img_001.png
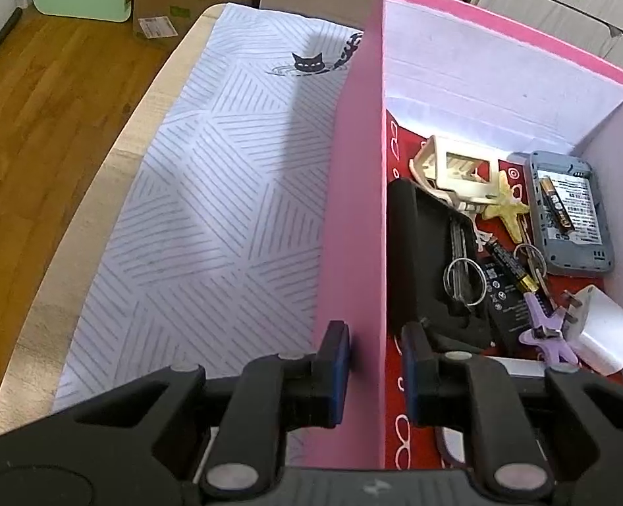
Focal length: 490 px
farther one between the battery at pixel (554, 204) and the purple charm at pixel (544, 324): the battery
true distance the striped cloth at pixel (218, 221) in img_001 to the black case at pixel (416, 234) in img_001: 11.6 centimetres
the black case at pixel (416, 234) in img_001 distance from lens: 25.1 centimetres
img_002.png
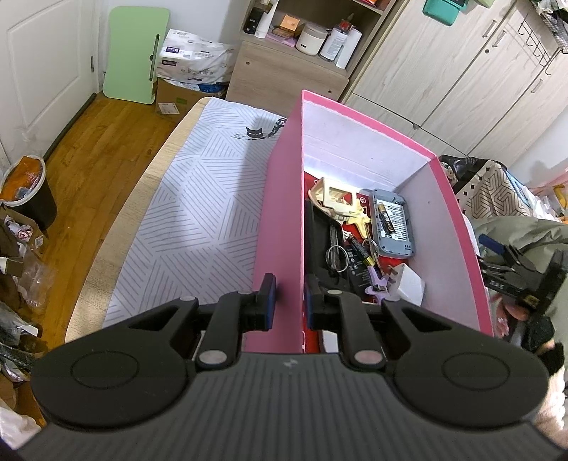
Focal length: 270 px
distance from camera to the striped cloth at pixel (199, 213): 27.2 centimetres
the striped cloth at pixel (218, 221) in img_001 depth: 29.1 centimetres
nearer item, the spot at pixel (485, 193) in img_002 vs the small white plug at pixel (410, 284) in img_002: the small white plug at pixel (410, 284) in img_002
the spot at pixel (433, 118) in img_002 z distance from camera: 106.1 centimetres
